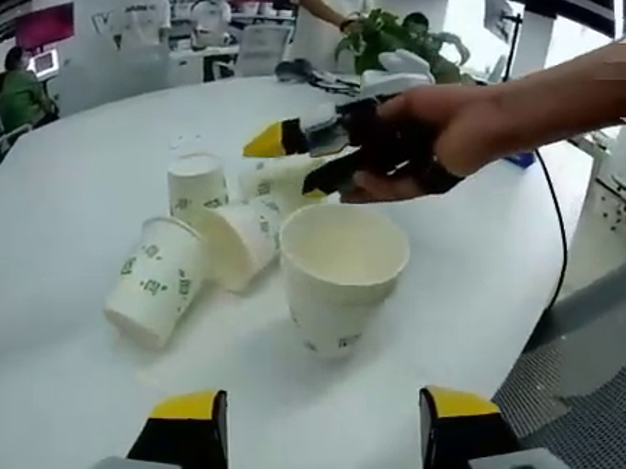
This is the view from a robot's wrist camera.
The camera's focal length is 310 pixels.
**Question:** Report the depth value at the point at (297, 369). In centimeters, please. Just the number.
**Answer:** 20.7

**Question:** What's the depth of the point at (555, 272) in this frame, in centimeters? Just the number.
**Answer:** 32.3

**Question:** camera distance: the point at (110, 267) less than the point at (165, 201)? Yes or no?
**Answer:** Yes

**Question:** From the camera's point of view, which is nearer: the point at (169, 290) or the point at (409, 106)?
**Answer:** point at (169, 290)

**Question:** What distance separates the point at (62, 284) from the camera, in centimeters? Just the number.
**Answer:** 23.6

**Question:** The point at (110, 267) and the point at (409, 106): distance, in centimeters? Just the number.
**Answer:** 32.2

